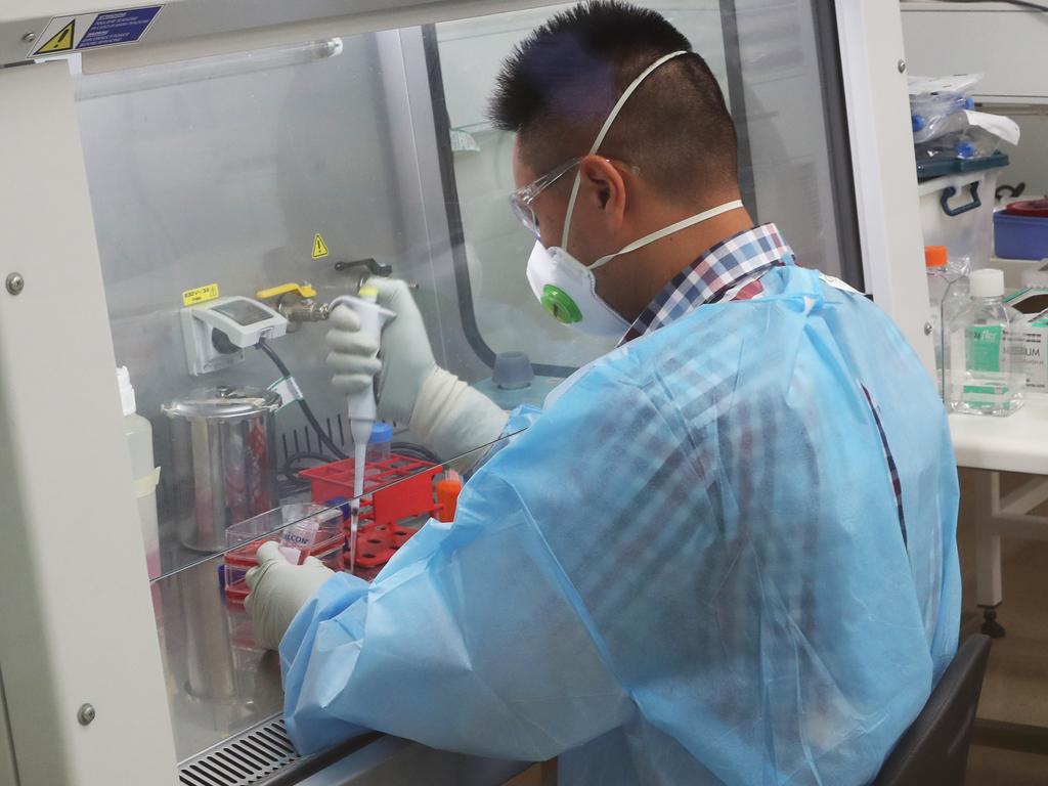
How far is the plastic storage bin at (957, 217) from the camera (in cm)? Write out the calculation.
Edges: (976, 157), (976, 267)
Physical span ≈ 20.2 cm
Apparent span = 267 − 157 = 110 px
Focal length ≈ 1210 px
Depth = focal length × physical span / apparent span = 1210 × 20.2 / 110 = 222.2 cm
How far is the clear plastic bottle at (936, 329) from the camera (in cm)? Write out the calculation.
Edges: (940, 245), (940, 393)
Physical span ≈ 25.5 cm
Apparent span = 393 − 245 = 148 px
Depth = focal length × physical span / apparent span = 1210 × 25.5 / 148 = 208.5 cm
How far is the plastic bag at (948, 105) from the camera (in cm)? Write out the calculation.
Edges: (908, 79), (980, 79)
Physical span ≈ 13.3 cm
Apparent span = 980 − 908 = 72 px
Depth = focal length × physical span / apparent span = 1210 × 13.3 / 72 = 223.5 cm
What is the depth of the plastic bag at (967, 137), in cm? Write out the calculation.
Edges: (914, 135), (1020, 133)
Physical span ≈ 19.6 cm
Apparent span = √((1020 − 914)² + (135 − 133)²) = 106 px
Depth = focal length × physical span / apparent span = 1210 × 19.6 / 106 = 223.7 cm
